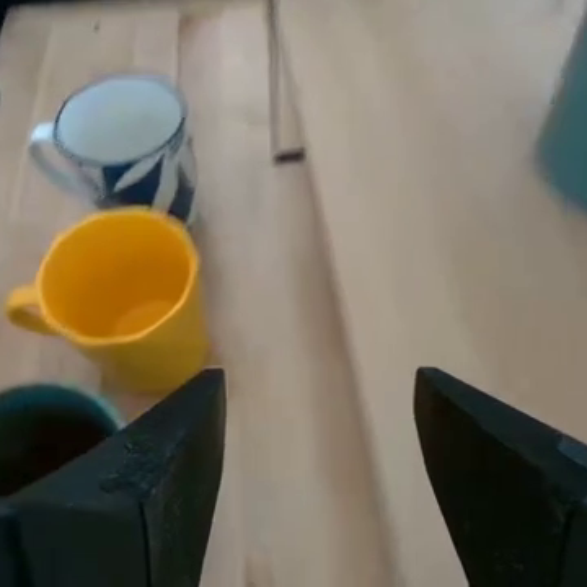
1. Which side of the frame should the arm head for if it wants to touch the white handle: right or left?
left
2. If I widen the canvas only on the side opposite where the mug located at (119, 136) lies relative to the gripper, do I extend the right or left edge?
right
